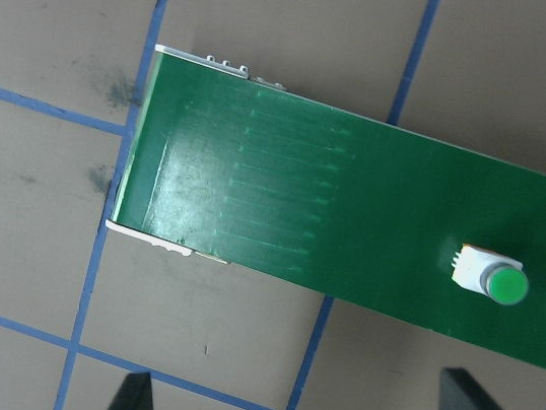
<question>What is the true 3D distance from point x=380, y=65 to point x=252, y=193? Roughly is fine. Tell me briefly.</question>
<answer>Best guess: 172 mm.</answer>
<question>How far does the camera sit from point x=178, y=218? Roughly is fine. Tell me briefly.</question>
<answer>Around 395 mm.</answer>
<question>How far away from the viewer does point x=276, y=285 sit? Roughly is fine. Tell me briefly.</question>
<answer>Close to 470 mm.</answer>
<question>Could you estimate how far point x=380, y=65 is from the camera? Roughly is fine. Tell me briefly.</question>
<answer>436 mm or so.</answer>
<question>Tell me which of point x=252, y=193 and point x=478, y=351 is more distant from the lens. Tell me briefly.</question>
<answer>Point x=478, y=351 is further away.</answer>
<question>Please determine how far apart point x=276, y=285 and point x=478, y=351 are. Roughly is fine. Tell me briefly.</question>
<answer>Looks like 206 mm.</answer>
